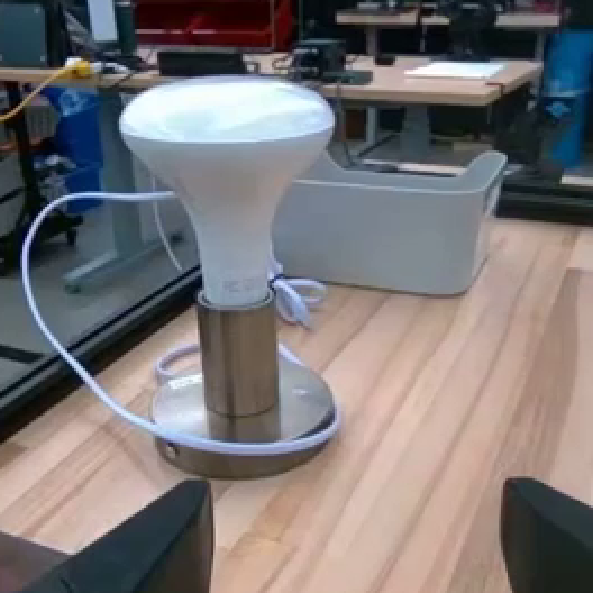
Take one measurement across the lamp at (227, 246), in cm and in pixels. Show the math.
Physical span: about 18.6 cm
Endpoints: (226, 77), (229, 477)
Span in the image = sqrt((229 - 226)^2 + (477 - 77)^2) = 400 px
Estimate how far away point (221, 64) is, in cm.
223.6
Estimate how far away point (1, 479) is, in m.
0.372
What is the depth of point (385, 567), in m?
0.308
